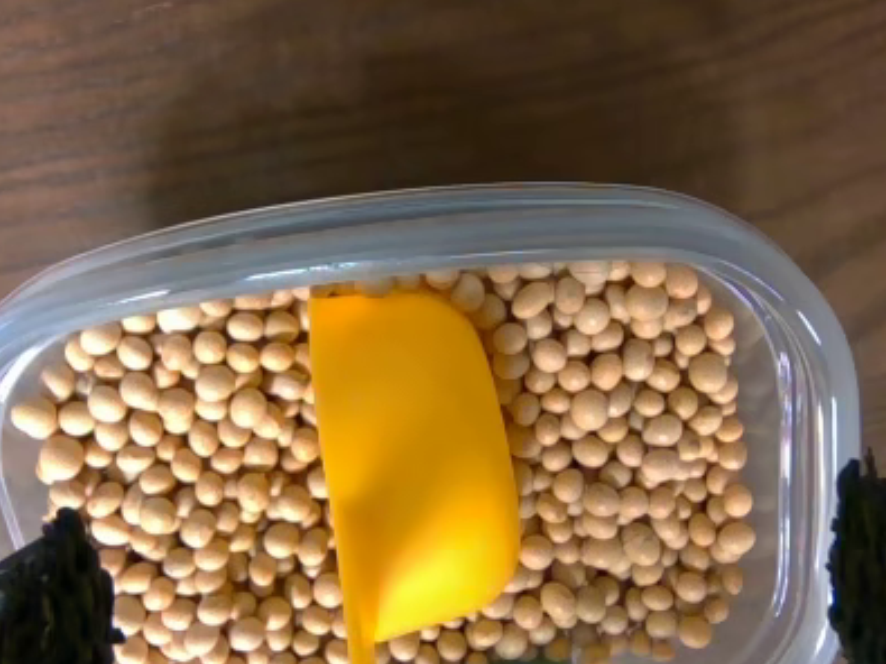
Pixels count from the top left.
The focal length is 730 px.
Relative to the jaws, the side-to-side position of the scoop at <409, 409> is 6 millimeters left.
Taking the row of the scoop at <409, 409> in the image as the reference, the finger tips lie below it.
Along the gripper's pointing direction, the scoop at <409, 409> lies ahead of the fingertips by 39 millimeters.
